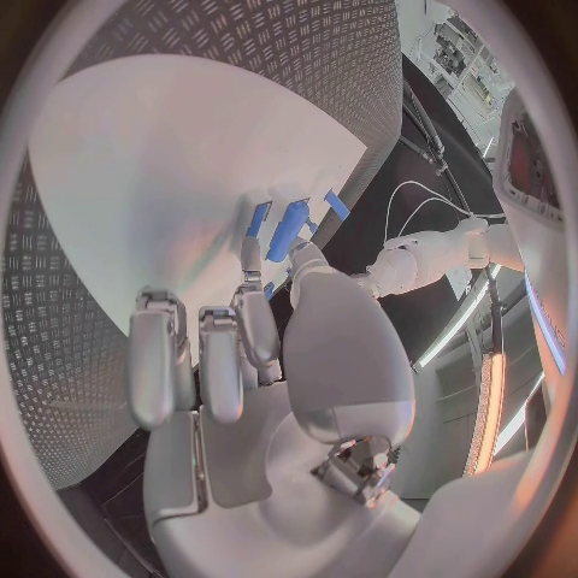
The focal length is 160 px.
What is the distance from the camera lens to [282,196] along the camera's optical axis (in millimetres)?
129

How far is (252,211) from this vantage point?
12.5cm

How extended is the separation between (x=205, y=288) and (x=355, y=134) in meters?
0.249

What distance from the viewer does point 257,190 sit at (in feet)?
0.385

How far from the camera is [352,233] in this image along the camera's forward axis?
77.3 centimetres

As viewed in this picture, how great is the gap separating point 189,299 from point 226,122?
0.126 metres

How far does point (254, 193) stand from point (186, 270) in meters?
0.072

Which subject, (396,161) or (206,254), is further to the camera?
(396,161)

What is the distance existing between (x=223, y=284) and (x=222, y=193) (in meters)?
0.105

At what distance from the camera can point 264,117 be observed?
74 mm

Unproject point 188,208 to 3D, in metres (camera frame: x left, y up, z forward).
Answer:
(0.055, 0.037, 0.080)

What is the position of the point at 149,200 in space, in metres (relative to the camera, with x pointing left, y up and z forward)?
(0.063, 0.033, 0.057)

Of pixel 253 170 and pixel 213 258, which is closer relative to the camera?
pixel 253 170

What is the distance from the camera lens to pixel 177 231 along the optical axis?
0.084 meters

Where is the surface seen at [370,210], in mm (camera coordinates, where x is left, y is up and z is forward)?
(-409, 298, 669)

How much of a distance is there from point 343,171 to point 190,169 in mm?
253

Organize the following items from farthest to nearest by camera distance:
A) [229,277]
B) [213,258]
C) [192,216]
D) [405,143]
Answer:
[405,143] → [229,277] → [213,258] → [192,216]

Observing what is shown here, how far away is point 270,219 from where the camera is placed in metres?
0.140

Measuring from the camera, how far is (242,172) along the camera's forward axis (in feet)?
0.307

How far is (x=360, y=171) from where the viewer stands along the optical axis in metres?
0.340

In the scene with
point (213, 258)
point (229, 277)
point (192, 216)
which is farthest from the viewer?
point (229, 277)

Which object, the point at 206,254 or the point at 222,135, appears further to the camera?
the point at 206,254

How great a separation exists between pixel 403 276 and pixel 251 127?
40.2cm
